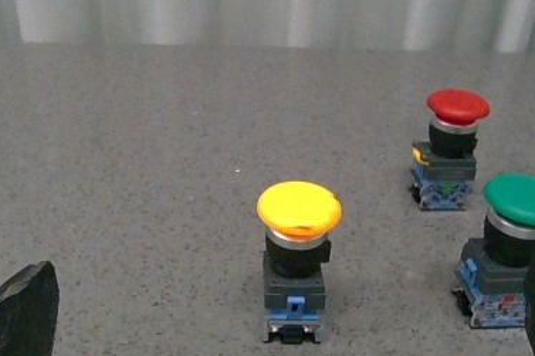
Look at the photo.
<question>Need to know: does aligning with the red button at (454, 105) require a leftward move of the jaws? Yes or no?</question>
<answer>No.</answer>
<question>What's the spacing between the jaw tips and the yellow cap? No need to be exact. Answer in a sentence.</question>
<answer>Distance is 6 inches.</answer>
<question>The distance from the gripper fingertips to the green button at (528, 200) is what? No need to be exact. Answer in a sentence.</question>
<answer>That's about 8 inches.</answer>
<question>Going 16 inches along the direction the fingers point: short of the red button at (454, 105) still? Yes or no?</question>
<answer>No.</answer>
